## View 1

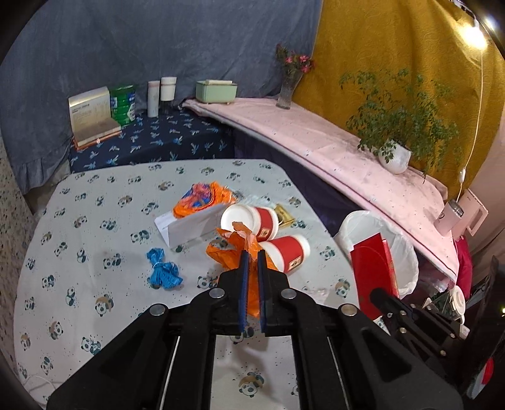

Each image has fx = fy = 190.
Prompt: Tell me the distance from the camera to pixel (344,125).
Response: 104.3 centimeters

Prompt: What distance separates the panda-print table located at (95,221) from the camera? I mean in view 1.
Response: 29.0 centimeters

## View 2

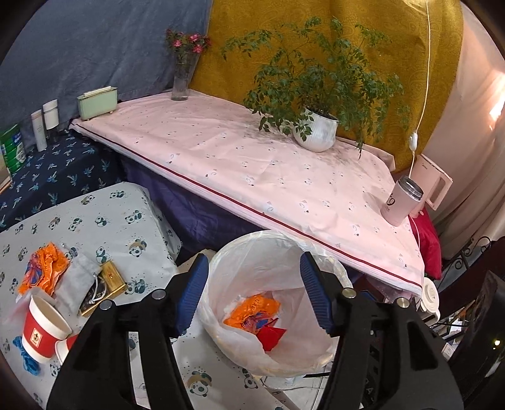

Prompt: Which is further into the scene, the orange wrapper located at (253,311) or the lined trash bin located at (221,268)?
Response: The orange wrapper

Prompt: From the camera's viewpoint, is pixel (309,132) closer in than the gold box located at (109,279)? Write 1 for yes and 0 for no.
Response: 0

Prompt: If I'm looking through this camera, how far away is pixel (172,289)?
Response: 8.3 centimeters

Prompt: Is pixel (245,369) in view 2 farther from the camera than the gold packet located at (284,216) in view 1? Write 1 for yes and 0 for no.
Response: 0

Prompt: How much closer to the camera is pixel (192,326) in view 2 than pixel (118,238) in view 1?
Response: 7.3 centimeters

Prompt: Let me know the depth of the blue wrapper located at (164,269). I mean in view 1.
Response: 24.4 centimeters

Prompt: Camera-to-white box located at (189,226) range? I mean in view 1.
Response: 27.6 centimeters

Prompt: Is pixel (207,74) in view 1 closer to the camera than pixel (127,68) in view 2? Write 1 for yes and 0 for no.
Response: 0

